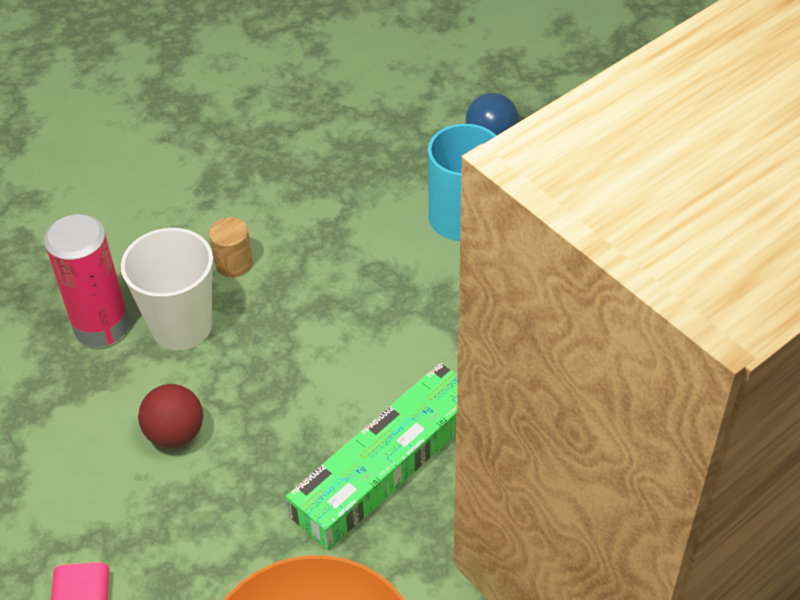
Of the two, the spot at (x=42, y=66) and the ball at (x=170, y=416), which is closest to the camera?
ball at (x=170, y=416)
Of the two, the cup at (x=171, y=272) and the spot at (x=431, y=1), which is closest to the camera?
cup at (x=171, y=272)
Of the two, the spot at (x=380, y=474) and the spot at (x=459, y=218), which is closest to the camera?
spot at (x=380, y=474)
